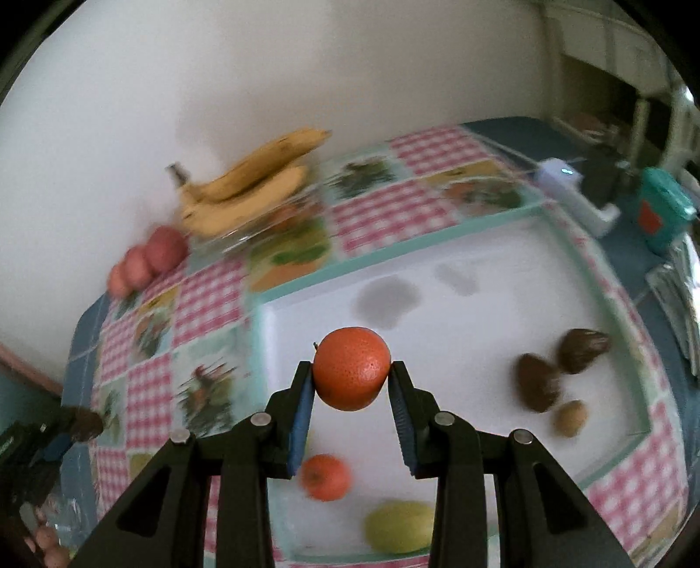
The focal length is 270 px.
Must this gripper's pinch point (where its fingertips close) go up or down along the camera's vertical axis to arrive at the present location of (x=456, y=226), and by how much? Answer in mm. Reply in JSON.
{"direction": "up", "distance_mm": 100}

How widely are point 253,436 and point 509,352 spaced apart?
0.611 feet

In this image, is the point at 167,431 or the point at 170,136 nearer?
the point at 167,431

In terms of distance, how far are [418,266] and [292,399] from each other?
18.1 centimetres

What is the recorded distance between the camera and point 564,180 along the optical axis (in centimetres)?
21.3

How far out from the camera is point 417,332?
0.208 metres

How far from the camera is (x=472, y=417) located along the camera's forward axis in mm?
163

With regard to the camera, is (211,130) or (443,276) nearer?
(443,276)

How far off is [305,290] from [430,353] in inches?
4.80

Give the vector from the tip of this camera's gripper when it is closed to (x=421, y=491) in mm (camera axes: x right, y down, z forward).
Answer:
(50, 97, 19)

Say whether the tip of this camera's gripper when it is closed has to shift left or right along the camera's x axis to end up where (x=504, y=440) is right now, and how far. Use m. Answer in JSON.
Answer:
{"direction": "right", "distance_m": 0.049}

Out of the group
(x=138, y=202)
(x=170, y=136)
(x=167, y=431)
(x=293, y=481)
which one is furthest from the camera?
(x=138, y=202)

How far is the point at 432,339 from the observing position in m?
0.201

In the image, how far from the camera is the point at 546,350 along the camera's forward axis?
0.166m

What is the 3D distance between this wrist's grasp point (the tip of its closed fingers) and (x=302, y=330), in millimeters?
116

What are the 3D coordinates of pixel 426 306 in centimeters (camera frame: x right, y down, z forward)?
(6.4, 0.5, 21.6)

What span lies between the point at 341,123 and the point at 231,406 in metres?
0.410

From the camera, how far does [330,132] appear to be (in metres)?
0.360

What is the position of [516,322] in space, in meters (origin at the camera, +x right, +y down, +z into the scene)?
(0.135, 0.018, 0.185)

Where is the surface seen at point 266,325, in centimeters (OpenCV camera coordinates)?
(-7.7, 2.3, 24.2)

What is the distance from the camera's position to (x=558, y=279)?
186 mm

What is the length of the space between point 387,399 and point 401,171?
0.292 meters

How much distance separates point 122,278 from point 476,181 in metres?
0.608

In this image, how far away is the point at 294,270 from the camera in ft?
0.924

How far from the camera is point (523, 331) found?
0.589 feet

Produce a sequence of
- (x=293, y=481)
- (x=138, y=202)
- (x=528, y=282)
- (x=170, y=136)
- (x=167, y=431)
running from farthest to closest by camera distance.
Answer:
(x=138, y=202), (x=170, y=136), (x=167, y=431), (x=528, y=282), (x=293, y=481)

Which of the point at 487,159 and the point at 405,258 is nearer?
the point at 405,258
